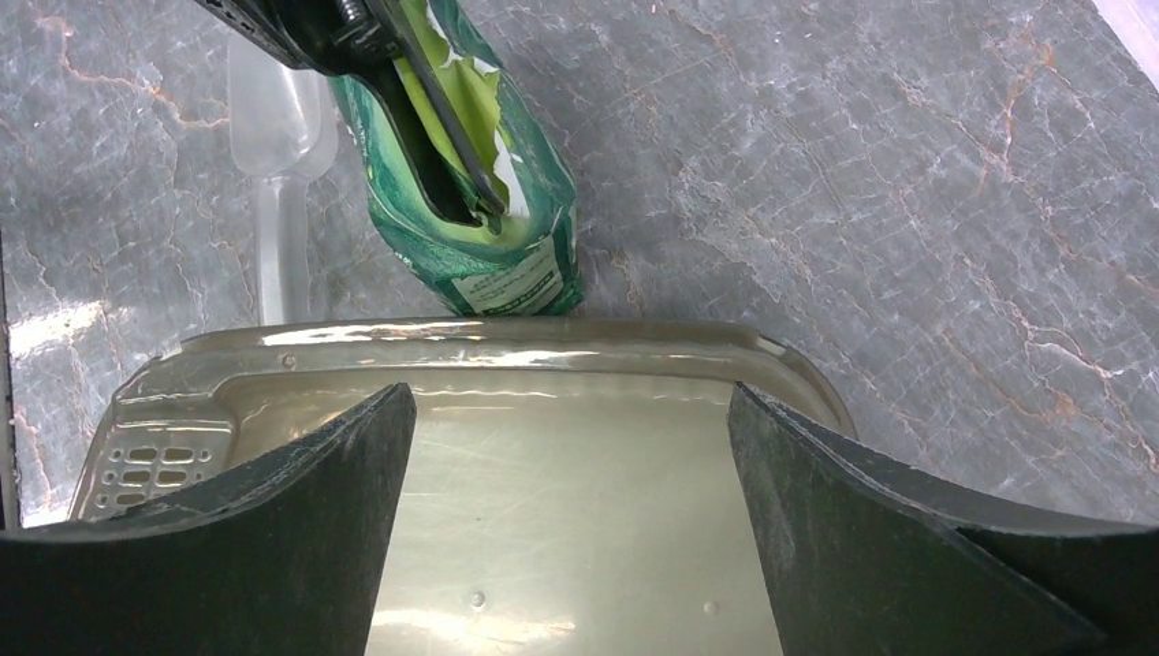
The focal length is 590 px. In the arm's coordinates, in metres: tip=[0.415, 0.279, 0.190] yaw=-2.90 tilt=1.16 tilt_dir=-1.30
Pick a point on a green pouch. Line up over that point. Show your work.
Green pouch: at (509, 280)
Where the gripper would land: (594, 449)
Gap right in the picture ≈ -0.032 m
Gap up in the picture ≈ 0.064 m
Picture right, in the arm's axes = (cos(yaw), sin(yaw)) = (cos(-2.90), sin(-2.90)) = (-0.971, -0.239)
Picture up, in the arm's axes = (-sin(yaw), cos(yaw)) = (0.239, -0.971)
Move = gap right × picture right + gap up × picture up = -0.032 × (-0.971, -0.239) + 0.064 × (0.239, -0.971) = (0.046, -0.054) m
New position = tip + move = (0.415, 0.279) + (0.046, -0.054) = (0.461, 0.225) m
Length of the move = √(0.046² + (-0.054)²) = 0.071 m
Lined up already (within 0.02 m)? 0.071 ≥ 0.02, so no
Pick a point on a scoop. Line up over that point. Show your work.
Scoop: at (283, 133)
Where the gripper would land: (594, 449)
Gap right in the picture ≈ -0.201 m
Gap up in the picture ≈ 0.208 m
Picture right, in the arm's axes = (cos(yaw), sin(yaw)) = (cos(-2.90), sin(-2.90)) = (-0.971, -0.239)
Picture up, in the arm's axes = (-sin(yaw), cos(yaw)) = (0.239, -0.971)
Move = gap right × picture right + gap up × picture up = -0.201 × (-0.971, -0.239) + 0.208 × (0.239, -0.971) = (0.245, -0.154) m
New position = tip + move = (0.415, 0.279) + (0.245, -0.154) = (0.660, 0.125) m
Length of the move = √(0.245² + (-0.154)²) = 0.289 m
Lined up already (within 0.02 m)? 0.289 ≥ 0.02, so no
